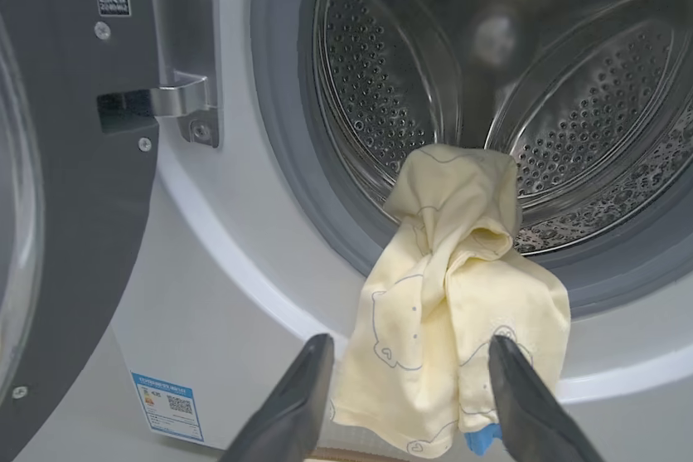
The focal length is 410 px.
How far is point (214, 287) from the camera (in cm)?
31.7
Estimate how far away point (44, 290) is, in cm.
19.6
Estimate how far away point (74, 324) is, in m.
0.22
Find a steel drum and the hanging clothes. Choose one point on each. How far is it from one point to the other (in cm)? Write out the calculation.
Steel drum: pixel (609, 107), depth ≈ 53.2 cm
Hanging clothes: pixel (450, 304), depth ≈ 28.8 cm
Gap across the image ≈ 34.6 cm
Depth gap = 53.2 - 28.8 = 24.4 cm
Straight-line distance = sqrt(gap across the image^2 + depth gap^2) = sqrt(34.6^2 + 24.4^2) = 42.3 cm
